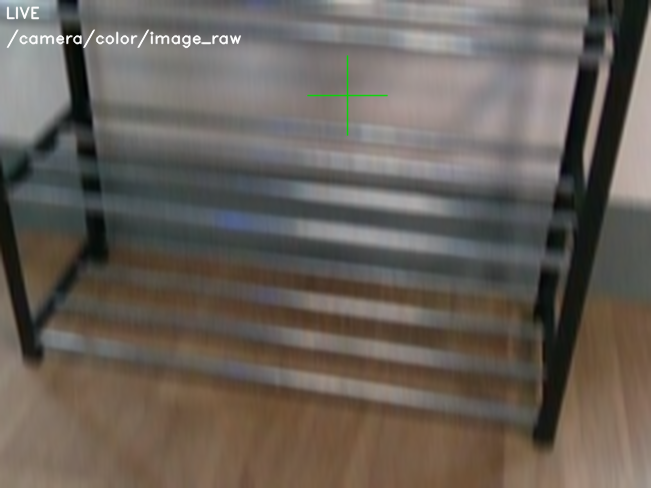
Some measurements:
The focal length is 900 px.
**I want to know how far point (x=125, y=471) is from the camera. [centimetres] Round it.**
Approximately 77 cm.

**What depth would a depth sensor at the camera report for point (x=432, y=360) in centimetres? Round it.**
85 cm or so.

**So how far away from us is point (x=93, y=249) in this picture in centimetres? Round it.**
I'd say 100 cm.

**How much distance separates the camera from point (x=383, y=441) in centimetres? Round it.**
Around 80 cm.

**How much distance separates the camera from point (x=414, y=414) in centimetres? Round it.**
83 cm, roughly.

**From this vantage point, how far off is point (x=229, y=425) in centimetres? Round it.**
Looks like 81 cm.

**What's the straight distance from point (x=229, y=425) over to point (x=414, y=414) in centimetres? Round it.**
It comes to 17 cm.

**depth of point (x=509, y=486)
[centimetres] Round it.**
76 cm from the camera.

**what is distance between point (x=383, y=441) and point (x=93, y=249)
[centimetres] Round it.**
Around 40 cm.

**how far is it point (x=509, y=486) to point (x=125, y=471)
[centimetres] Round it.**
Roughly 33 cm in a straight line.

